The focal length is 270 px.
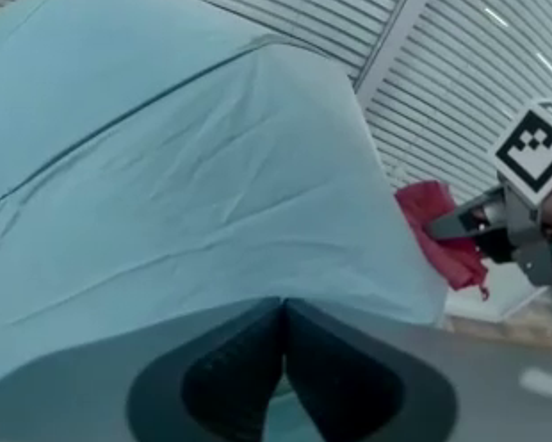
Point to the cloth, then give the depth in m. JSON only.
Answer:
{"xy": [417, 207], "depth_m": 0.303}

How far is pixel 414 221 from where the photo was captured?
30.5 centimetres

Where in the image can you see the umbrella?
[111, 175]

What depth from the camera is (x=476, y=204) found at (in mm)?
233

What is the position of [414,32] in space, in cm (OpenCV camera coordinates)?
(26.4, -33.9, 39.0)

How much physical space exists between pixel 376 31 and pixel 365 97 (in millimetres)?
129

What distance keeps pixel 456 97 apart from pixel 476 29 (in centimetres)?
14.5

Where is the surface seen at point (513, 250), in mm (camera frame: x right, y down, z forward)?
(229, 39, 216)

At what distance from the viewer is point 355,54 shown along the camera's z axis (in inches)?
17.11

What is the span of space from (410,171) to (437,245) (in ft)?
1.196

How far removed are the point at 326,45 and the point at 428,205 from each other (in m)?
0.349

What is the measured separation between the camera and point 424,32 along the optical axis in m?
0.386

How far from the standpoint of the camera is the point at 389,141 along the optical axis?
55.2 cm

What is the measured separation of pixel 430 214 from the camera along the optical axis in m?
0.296

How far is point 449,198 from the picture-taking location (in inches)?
11.62

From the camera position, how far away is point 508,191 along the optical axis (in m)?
0.190
